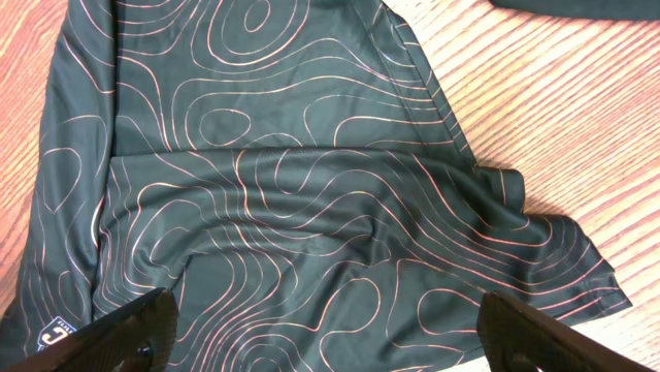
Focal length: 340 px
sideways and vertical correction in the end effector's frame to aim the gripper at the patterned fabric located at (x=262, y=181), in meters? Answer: Left by 0.052 meters; down by 0.037 meters.
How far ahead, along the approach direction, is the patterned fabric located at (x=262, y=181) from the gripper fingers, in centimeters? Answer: 17.2 centimeters.
